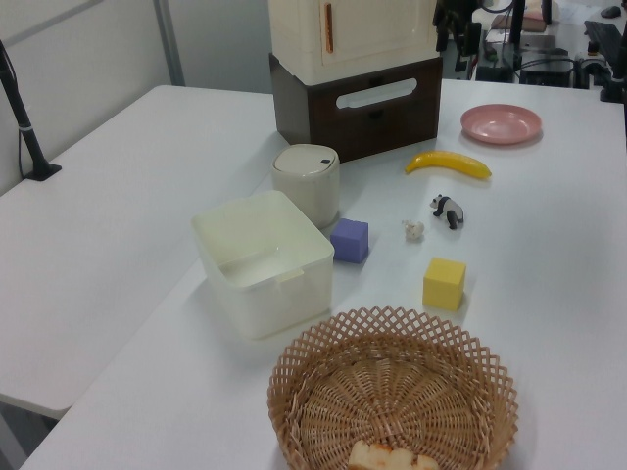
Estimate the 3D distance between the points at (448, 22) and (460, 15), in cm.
5.2
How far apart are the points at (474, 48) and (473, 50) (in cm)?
0.4
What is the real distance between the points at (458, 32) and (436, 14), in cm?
9.8
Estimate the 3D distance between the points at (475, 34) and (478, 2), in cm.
6.1
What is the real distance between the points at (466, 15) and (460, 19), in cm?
1.3
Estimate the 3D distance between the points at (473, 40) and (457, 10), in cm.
6.4
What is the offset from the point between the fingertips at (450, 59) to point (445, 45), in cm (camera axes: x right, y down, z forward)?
-0.4, -3.6, 2.5
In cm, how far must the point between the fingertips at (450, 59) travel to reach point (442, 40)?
4.8
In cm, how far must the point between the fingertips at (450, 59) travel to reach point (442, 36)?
5.2
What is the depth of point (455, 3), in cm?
111.0
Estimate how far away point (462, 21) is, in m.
1.13
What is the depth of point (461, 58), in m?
1.16
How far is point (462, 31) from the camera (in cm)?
115.4
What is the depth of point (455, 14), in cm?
114.8
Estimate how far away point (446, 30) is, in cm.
122.8
